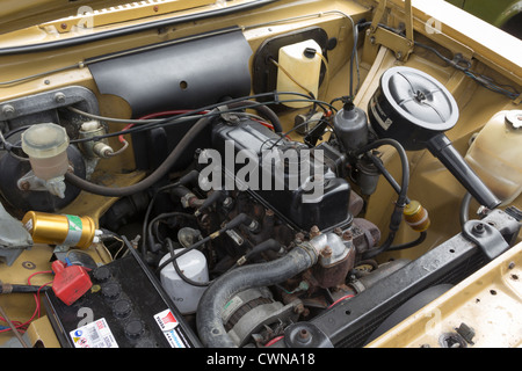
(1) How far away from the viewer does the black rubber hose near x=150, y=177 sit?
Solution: 5.4 feet
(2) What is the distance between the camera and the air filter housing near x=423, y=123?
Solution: 5.2 feet
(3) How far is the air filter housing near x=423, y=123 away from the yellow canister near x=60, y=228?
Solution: 2.5 feet
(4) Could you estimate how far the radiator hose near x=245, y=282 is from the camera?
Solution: 4.6 feet
